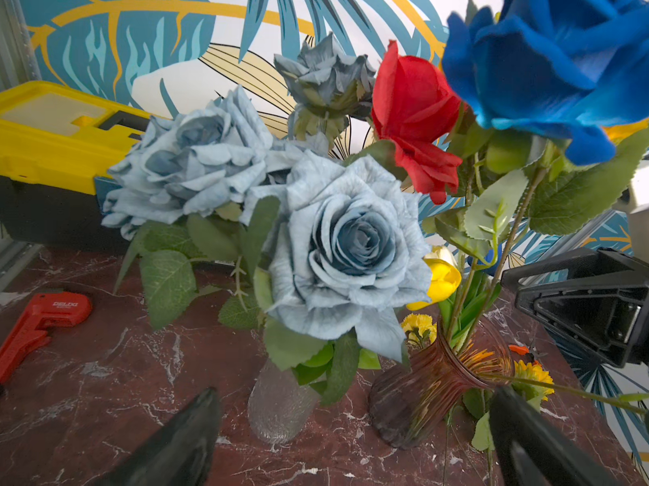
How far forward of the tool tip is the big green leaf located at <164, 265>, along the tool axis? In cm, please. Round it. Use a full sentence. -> Along the gripper's pointing direction, the big green leaf located at <164, 265> lies ahead of the fingertips by 7 cm.
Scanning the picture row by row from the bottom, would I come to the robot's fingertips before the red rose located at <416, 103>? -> Yes.
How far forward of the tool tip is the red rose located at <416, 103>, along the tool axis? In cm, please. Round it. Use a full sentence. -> Along the gripper's pointing direction, the red rose located at <416, 103> lies ahead of the fingertips by 12 cm.
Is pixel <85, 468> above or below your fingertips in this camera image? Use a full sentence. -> Pixel <85, 468> appears below the fingertips in the camera image.
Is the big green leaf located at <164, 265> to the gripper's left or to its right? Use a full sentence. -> Compared with the jaws, the big green leaf located at <164, 265> is off to the left.
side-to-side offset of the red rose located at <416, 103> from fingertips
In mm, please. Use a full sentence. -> The side offset from the fingertips to the red rose located at <416, 103> works out to 37 mm to the right.
